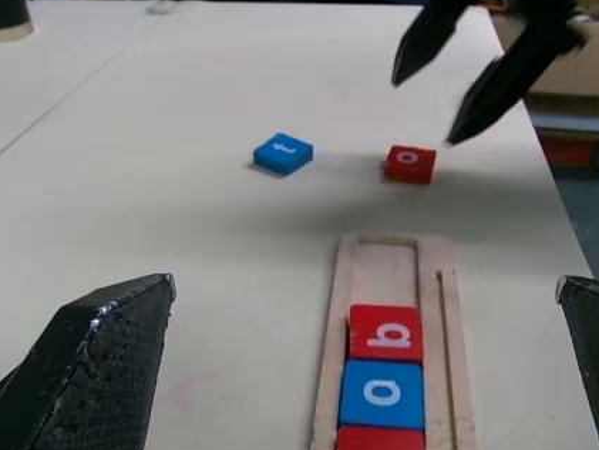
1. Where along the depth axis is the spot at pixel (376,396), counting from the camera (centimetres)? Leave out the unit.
21.3
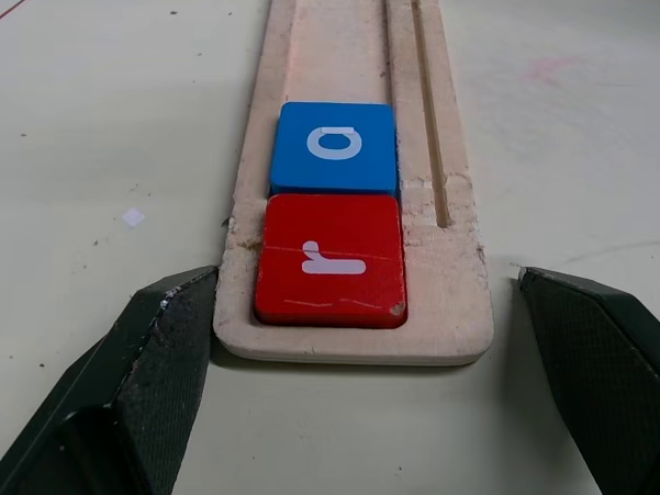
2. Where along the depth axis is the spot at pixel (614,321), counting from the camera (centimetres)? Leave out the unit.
6.9
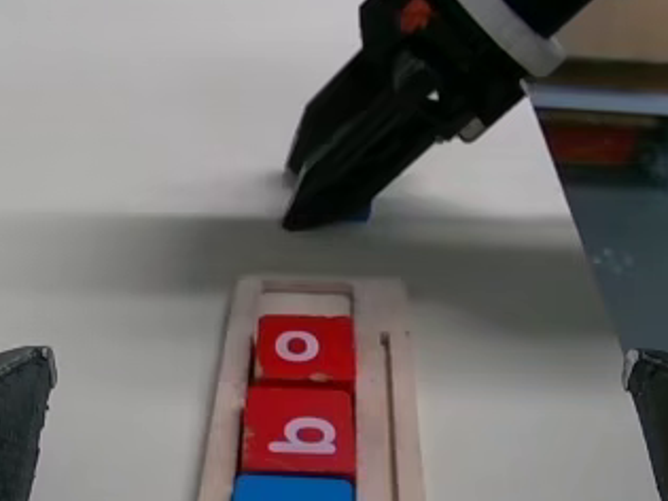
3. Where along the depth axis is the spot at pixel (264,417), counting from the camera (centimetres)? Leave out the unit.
23.6
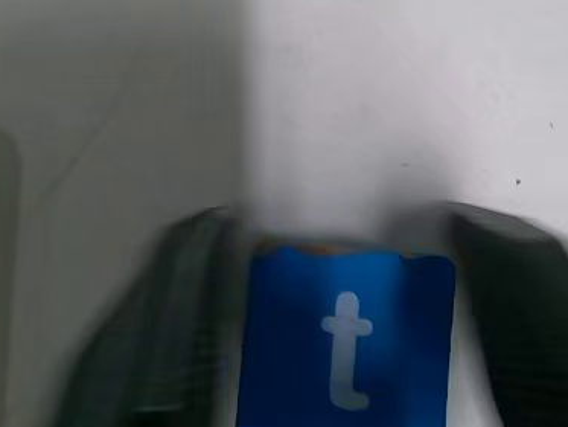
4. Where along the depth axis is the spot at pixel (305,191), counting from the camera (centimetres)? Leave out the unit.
11.3
